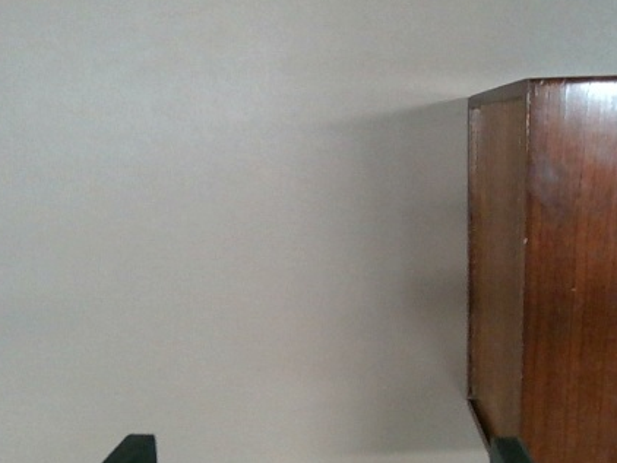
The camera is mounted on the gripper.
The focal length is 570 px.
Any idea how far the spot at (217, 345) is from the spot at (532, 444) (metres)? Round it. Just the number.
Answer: 0.37
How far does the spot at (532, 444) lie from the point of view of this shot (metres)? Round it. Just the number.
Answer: 0.42
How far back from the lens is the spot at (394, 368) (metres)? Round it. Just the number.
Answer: 0.64
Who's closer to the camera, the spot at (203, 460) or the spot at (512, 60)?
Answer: spot at (512, 60)
